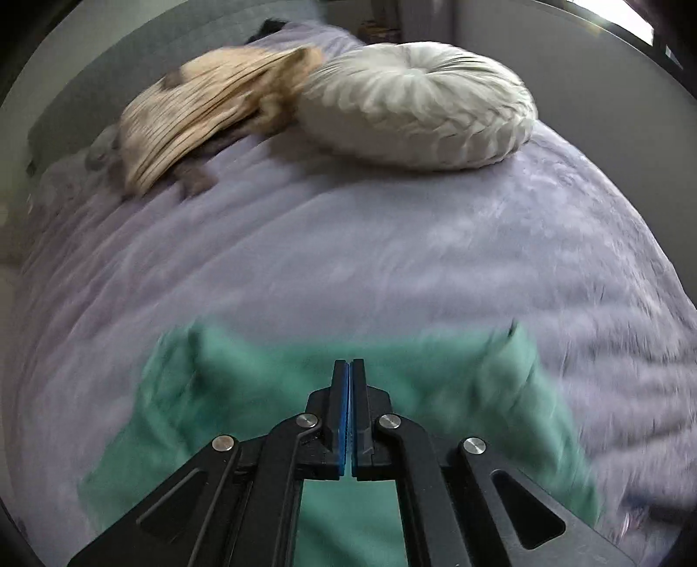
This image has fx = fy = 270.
Prompt: How far do you reckon the green garment at (444, 393) is from the round white cushion at (414, 105), in inches? Number only.
Response: 10.6

Prompt: Which lies at a shorter distance from the camera: the tan striped pillow at (201, 118) or the lavender bedspread at (349, 244)?
Response: lavender bedspread

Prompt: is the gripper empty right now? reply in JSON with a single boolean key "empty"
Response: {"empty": true}

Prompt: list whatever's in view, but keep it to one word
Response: Bedding

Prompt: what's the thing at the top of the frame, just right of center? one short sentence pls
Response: It's a round, off-white pleated cushion.

Prompt: Assess if the round white cushion at (414, 105) is at a larger distance from the camera than the green garment at (444, 393).
Response: Yes

